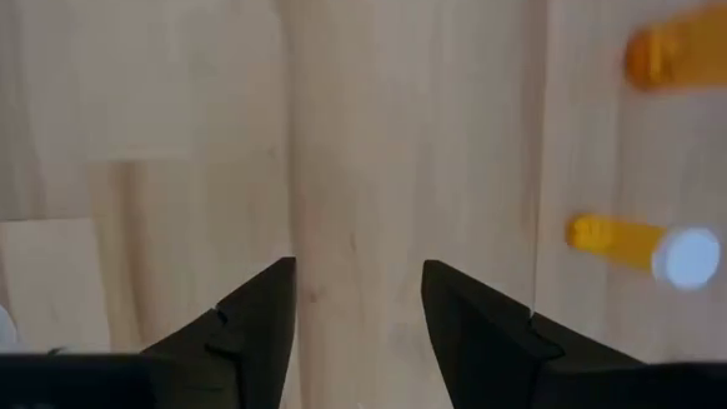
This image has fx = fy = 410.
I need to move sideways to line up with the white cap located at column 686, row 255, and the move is 0.15 m right.
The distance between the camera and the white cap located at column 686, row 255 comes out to 0.18 m.
